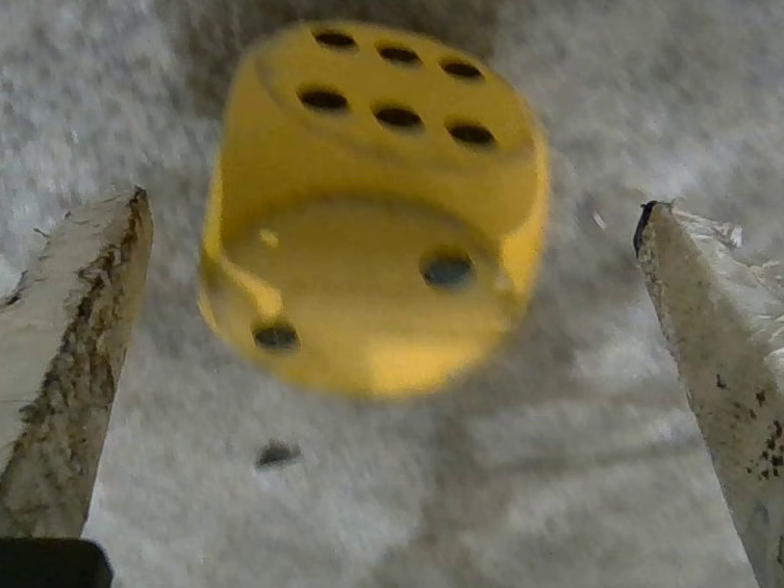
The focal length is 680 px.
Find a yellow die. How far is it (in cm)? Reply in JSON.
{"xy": [381, 196], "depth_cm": 9.6}
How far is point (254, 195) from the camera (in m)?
0.099
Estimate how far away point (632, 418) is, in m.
0.204
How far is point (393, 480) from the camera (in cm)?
23.0
